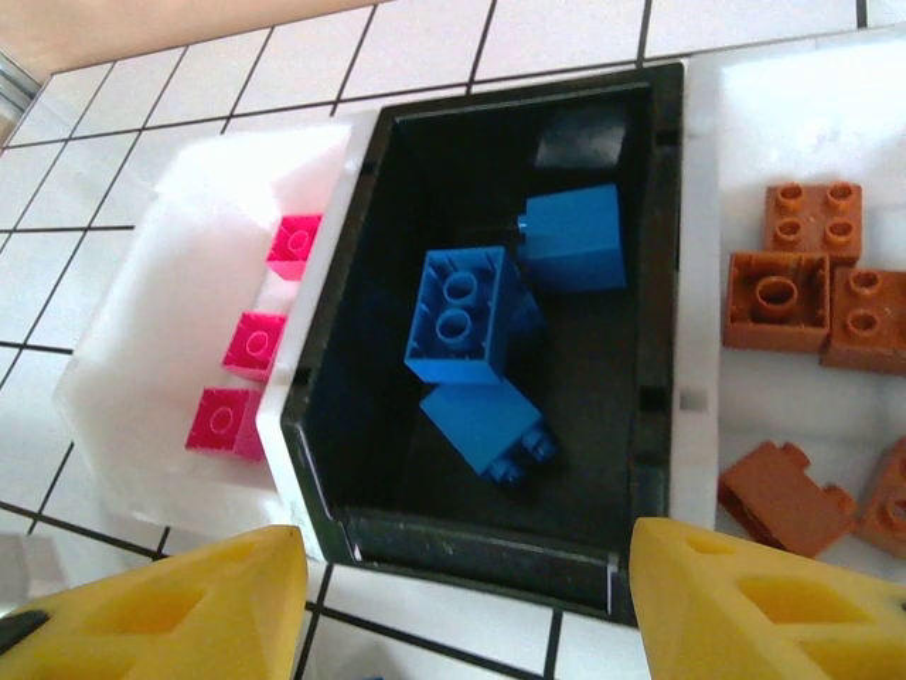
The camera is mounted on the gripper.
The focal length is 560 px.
> If the photo is rotated 180 degrees, on which side of the orange-brown brick seen at (869, 296) does the blue brick seen at (571, 251) appear, right or left?
Right
> If the left arm grips the black container seen at (455, 166) across its width and the right arm grips the blue brick seen at (571, 251) the same way, which arm's gripper is open narrower, right arm or left arm?
Right arm
> Rotating the picture 90 degrees counterclockwise, which would sit farther left, the orange-brown lego seen at (769, 495) or the blue brick seen at (571, 251)?
The blue brick
> For a close-range photo scan at the same distance, which of the black container seen at (455, 166) or the blue brick seen at (571, 251) would take more shots to cover completely?
The black container
> Measuring horizontal pixel position from the image's left edge, is the blue brick seen at (571, 251) nearer to that edge than the orange-brown lego seen at (769, 495)?
Yes
